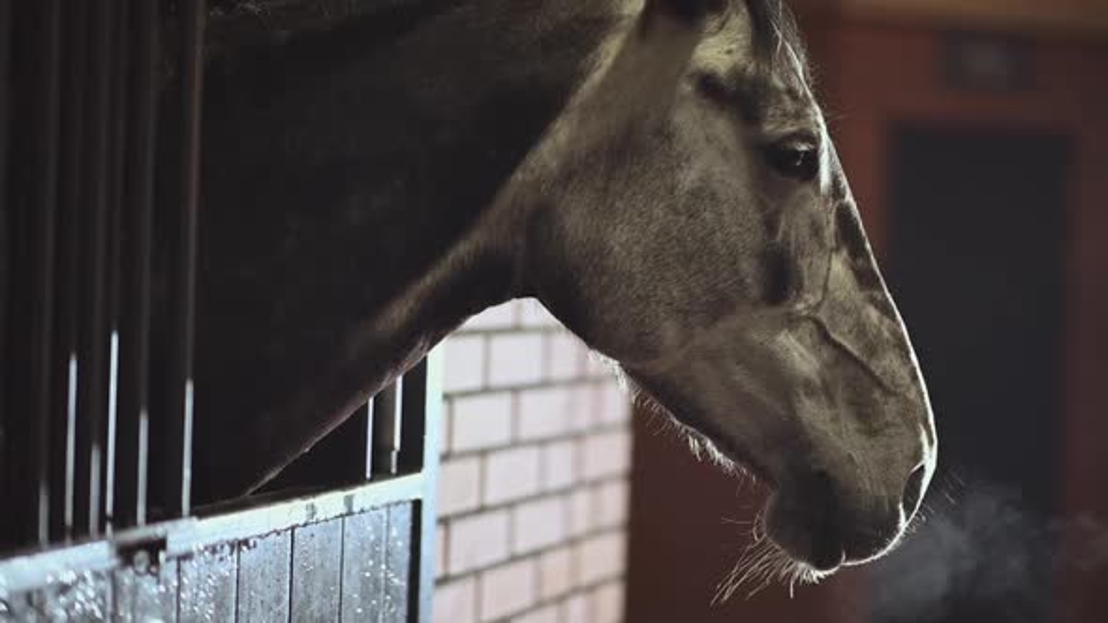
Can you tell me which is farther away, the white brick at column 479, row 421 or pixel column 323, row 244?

The white brick at column 479, row 421 lies farther out.

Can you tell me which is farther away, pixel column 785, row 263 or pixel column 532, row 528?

Pixel column 532, row 528 lies farther out.

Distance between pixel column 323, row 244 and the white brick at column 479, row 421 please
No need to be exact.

approx 1.2 meters

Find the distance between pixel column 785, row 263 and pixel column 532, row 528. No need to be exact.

roughly 1.5 meters

